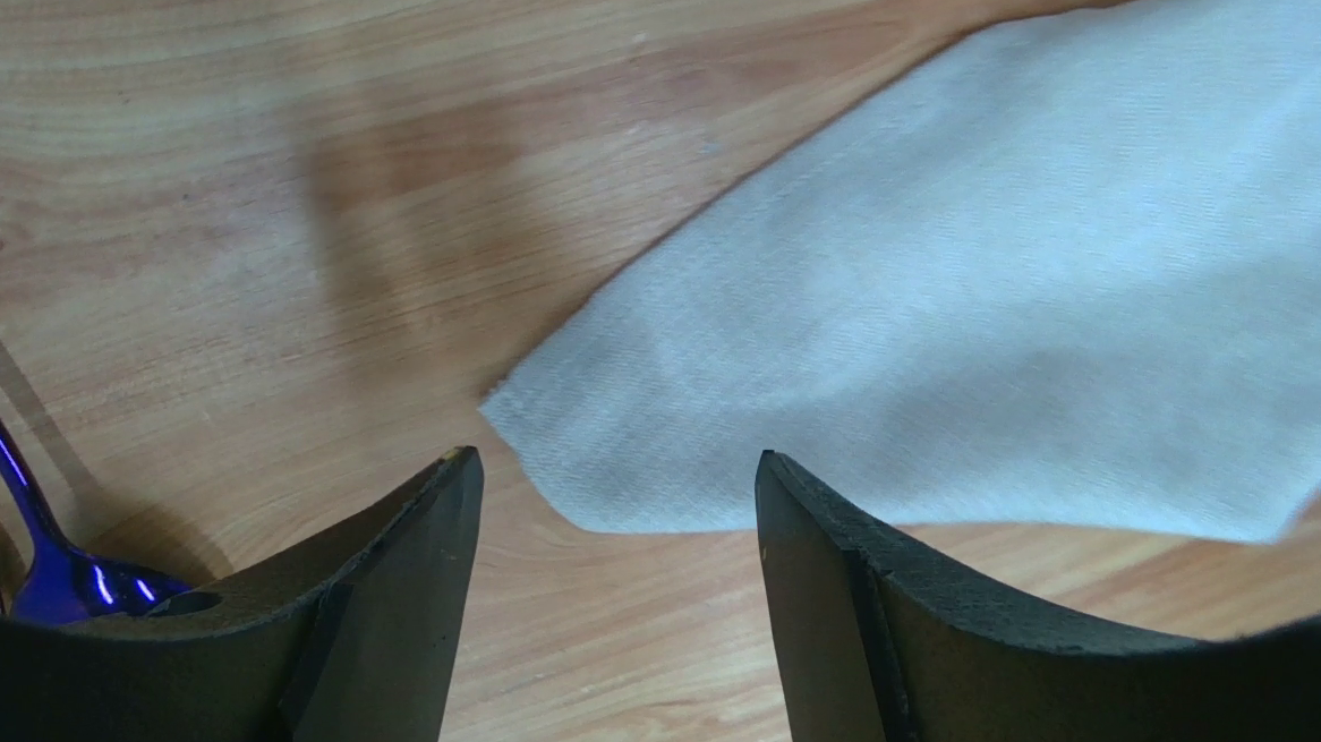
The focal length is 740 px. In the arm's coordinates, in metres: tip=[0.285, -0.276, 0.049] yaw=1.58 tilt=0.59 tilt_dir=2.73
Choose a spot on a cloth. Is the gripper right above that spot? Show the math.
Cloth: pixel (991, 309)
Where the gripper would land: (580, 404)
Gap right in the image ≈ 0.116 m
Gap up in the image ≈ 0.018 m
Image right, in the arm's axes = (cos(yaw), sin(yaw)) = (cos(1.58), sin(1.58)) = (-0.009, 1.000)
Image up, in the arm's axes = (-sin(yaw), cos(yaw)) = (-1.000, -0.009)
Move = gap right * image right + gap up * image up = 0.116 * (-0.009, 1.000) + 0.018 * (-1.000, -0.009) = (-0.019, 0.116) m
Goal = tip + move = (0.285, -0.276) + (-0.019, 0.116) = (0.266, -0.160) m
Length of the move = sqrt((-0.019)^2 + 0.116^2) = 0.118 m
Lined up (within 0.02 m)? 0.118 >= 0.02, so no
